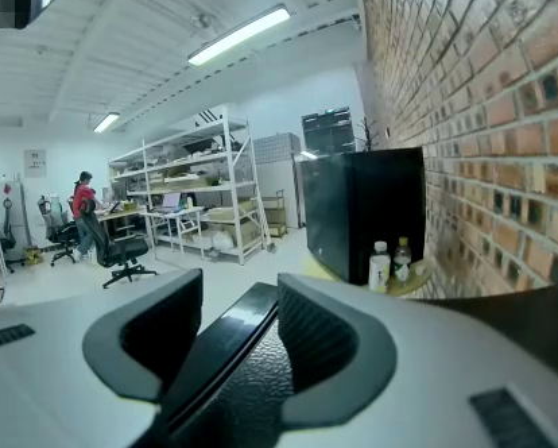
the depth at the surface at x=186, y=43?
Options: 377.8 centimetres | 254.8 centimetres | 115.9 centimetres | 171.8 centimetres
171.8 centimetres
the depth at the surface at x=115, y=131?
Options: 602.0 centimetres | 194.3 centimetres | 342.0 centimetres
342.0 centimetres
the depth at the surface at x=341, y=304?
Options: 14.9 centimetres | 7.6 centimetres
7.6 centimetres
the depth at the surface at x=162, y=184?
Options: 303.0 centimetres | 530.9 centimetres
303.0 centimetres
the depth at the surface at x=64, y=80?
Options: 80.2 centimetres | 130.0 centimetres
130.0 centimetres
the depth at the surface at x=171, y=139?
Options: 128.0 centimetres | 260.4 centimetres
260.4 centimetres
